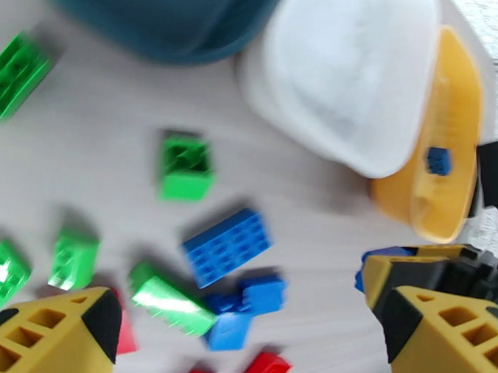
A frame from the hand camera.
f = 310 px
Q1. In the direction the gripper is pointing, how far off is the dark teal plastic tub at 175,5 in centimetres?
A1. Estimated 18 centimeters.

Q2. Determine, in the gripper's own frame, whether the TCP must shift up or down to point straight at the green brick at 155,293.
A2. To aim directly at the green brick at 155,293, the end effector must shift, in its own frame, down.

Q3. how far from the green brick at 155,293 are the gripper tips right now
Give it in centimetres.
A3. About 12 centimeters straight-line.

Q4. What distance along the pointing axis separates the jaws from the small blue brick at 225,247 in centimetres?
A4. 11 centimeters ahead.

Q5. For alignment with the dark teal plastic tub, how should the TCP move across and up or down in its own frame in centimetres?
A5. The offset is 5 centimeters left and 10 centimeters up.

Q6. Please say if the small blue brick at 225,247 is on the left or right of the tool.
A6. From what I can see, left.

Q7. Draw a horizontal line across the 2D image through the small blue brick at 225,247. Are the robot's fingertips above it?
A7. No.

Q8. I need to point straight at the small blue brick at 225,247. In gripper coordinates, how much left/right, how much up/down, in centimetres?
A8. Aligning the claw with the small blue brick at 225,247 in the tool frame takes 1 centimeter left and 7 centimeters down.

